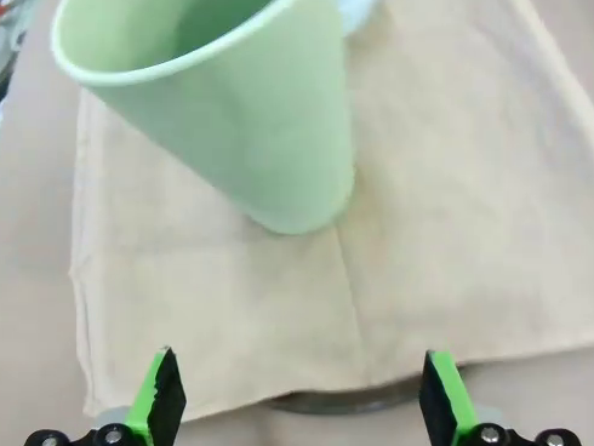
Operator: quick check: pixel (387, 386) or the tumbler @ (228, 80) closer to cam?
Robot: the tumbler @ (228, 80)
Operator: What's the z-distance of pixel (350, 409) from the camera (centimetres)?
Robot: 17.7 centimetres
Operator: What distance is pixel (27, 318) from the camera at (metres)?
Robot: 0.275 metres
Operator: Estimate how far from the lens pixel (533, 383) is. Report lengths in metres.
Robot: 0.191 metres
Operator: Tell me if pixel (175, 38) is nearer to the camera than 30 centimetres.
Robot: yes
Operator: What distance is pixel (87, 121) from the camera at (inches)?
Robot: 12.5 inches
